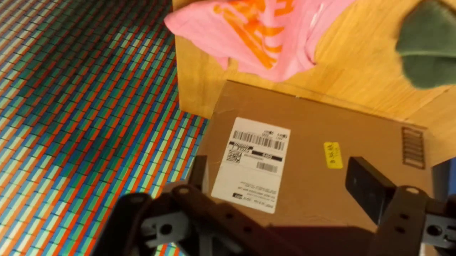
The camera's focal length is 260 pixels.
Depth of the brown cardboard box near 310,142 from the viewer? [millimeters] Approximately 454 mm.
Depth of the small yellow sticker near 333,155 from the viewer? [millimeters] Approximately 444 mm.
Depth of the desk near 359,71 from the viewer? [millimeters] Approximately 428 mm.
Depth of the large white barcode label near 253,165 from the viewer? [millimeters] Approximately 425 mm.
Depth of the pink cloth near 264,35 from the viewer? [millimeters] Approximately 341 mm.
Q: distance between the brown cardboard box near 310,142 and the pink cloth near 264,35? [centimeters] 20.8 cm
